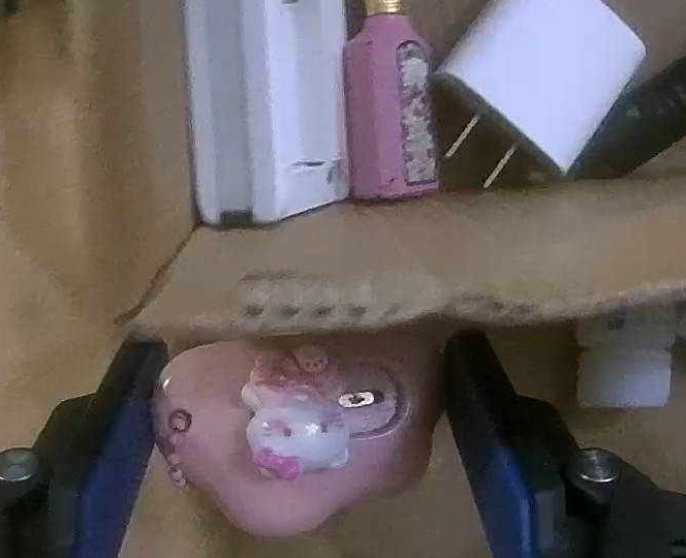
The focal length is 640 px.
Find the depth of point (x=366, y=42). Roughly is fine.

about 6 inches

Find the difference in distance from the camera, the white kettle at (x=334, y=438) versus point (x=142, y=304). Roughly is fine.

no white kettle in this image

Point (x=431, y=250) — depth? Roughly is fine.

about 4 inches

